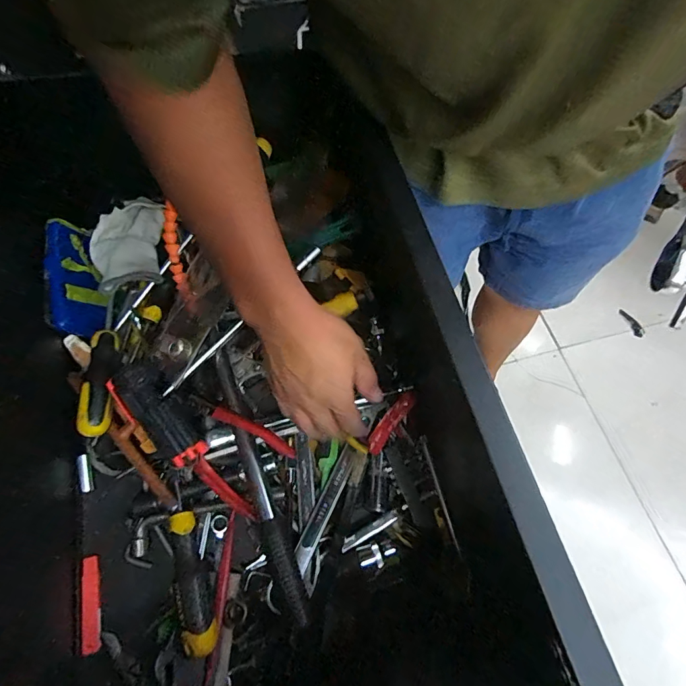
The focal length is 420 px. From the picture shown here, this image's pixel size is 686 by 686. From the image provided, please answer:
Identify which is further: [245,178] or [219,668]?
[219,668]

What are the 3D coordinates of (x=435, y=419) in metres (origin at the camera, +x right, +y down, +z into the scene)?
(0.104, 0.086, 0.479)

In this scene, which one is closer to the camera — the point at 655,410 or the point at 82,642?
the point at 82,642

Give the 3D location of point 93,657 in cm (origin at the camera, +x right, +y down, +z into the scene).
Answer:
(-22.9, 28.9, 38.9)

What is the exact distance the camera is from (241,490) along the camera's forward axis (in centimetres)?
44.9

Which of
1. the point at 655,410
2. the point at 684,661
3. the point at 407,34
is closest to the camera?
the point at 407,34

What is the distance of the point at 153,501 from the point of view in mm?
436

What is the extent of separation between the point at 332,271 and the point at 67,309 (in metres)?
0.305

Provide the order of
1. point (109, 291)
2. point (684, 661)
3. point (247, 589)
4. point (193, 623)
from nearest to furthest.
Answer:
point (193, 623)
point (247, 589)
point (109, 291)
point (684, 661)

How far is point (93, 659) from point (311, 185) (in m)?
0.534

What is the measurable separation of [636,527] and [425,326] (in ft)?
3.098

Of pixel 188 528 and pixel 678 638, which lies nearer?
pixel 188 528

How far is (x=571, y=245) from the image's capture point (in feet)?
1.808

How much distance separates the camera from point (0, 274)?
46.3 cm

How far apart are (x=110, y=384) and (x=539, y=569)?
1.303 feet

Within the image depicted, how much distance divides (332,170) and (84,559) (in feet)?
1.641

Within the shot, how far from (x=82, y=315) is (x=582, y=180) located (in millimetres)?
568

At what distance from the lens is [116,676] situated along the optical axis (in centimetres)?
38.4

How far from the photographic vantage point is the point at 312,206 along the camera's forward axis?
0.526m

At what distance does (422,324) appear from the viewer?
512mm

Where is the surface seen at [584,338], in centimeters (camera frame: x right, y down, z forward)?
(68.8, -1.4, 120.5)

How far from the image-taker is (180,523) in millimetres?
411

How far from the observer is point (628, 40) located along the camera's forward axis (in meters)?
0.240
